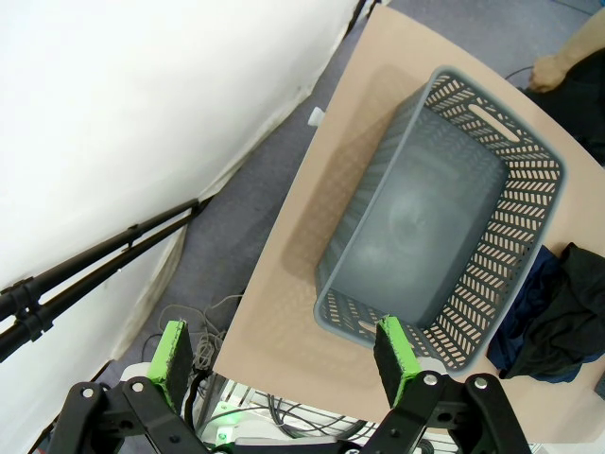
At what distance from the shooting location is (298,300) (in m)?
0.471

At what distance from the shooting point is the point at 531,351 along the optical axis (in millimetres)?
461

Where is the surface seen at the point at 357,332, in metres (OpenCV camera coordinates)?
(0.060, 0.112, 0.357)

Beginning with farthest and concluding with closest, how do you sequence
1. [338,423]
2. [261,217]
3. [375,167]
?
1. [261,217]
2. [338,423]
3. [375,167]

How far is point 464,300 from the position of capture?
17.31 inches

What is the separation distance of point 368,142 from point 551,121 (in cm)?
33.8

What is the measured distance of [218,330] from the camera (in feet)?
4.313

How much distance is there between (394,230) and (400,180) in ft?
0.226

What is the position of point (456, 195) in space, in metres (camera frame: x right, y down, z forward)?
(0.219, -0.048, 0.455)

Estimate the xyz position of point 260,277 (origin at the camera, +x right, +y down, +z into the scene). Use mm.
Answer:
(-57, 66, 463)

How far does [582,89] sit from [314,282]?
710 mm

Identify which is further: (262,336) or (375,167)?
(262,336)

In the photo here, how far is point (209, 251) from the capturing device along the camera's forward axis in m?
1.264

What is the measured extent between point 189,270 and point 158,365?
123.8 cm

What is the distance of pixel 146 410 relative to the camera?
0.078 meters

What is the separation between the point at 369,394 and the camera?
1.658 feet

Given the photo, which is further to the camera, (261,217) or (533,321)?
(261,217)

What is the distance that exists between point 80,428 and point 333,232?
405 mm

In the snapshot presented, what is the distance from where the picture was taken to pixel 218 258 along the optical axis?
50.01 inches

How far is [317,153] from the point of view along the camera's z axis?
43.8cm

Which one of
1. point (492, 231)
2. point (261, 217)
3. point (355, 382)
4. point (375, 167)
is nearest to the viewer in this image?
point (375, 167)

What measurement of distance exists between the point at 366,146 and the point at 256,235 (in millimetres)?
872

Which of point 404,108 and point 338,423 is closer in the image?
point 404,108
